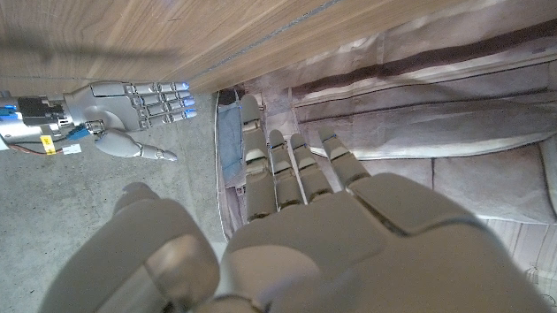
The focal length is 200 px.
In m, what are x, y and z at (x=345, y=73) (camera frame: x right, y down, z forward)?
(0.190, -0.217, 0.577)

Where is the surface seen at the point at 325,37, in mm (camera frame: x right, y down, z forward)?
(115, -267, 493)

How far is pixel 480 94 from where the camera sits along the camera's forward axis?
43.7 centimetres

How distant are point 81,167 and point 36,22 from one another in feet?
1.894

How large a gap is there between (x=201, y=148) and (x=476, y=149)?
982 millimetres

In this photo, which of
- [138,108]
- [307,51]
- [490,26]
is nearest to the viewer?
[138,108]

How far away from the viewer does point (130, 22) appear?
0.293 m

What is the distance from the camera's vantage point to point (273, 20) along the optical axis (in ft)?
1.188

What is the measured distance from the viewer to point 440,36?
45.1 cm

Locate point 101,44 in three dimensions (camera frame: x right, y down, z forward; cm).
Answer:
(-31.3, -18.1, 34.5)

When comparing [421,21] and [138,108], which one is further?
[421,21]

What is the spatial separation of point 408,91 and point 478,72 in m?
0.124

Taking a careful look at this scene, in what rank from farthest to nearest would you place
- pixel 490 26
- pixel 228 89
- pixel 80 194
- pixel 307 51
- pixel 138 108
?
pixel 228 89
pixel 80 194
pixel 307 51
pixel 490 26
pixel 138 108

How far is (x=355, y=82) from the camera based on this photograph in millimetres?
560

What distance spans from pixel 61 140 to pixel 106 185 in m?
0.534

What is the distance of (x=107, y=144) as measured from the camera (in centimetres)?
32.8

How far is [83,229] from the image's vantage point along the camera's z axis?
676mm

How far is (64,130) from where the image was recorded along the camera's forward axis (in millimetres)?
300

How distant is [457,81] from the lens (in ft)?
1.481

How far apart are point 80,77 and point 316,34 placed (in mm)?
583

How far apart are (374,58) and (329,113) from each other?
169 mm

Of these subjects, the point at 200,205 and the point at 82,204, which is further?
the point at 200,205
